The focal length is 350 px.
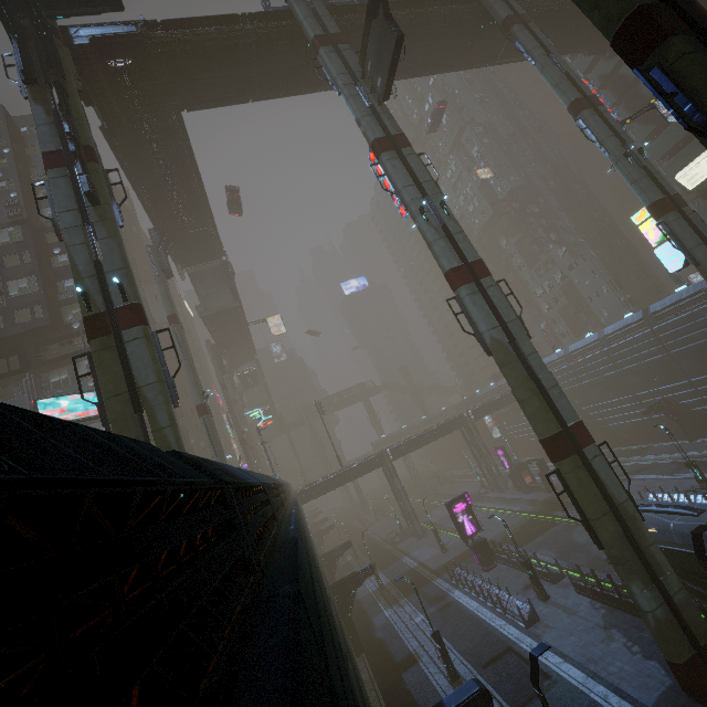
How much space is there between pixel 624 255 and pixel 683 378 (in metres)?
28.8

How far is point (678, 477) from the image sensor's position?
3020cm

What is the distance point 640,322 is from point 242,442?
52.4 m

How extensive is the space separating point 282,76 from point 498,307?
2534 centimetres

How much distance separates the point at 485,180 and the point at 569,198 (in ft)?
48.1

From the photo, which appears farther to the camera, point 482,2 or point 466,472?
point 466,472

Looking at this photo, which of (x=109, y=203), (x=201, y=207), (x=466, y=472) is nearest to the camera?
(x=109, y=203)

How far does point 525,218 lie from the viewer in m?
66.5

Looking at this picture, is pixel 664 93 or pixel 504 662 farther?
pixel 504 662

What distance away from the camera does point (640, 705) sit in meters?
13.6

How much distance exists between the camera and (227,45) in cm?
2428

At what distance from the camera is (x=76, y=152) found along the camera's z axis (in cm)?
1588

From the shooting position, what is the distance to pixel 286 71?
89.9ft

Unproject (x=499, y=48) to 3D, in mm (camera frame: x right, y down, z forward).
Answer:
(13871, -28946, 33500)

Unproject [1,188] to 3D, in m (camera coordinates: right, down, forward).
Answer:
(-35.02, -16.44, 35.19)

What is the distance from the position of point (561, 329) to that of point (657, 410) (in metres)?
29.7

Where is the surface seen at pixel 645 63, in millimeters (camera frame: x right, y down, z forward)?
(6703, -6652, 8109)

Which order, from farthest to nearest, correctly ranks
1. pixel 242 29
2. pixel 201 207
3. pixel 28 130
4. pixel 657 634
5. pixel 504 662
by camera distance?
pixel 28 130
pixel 201 207
pixel 242 29
pixel 504 662
pixel 657 634

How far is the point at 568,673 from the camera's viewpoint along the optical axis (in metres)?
16.5

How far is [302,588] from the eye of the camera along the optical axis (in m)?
4.43

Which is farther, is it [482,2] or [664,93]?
[482,2]

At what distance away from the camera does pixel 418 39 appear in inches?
1160

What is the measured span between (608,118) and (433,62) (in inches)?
649
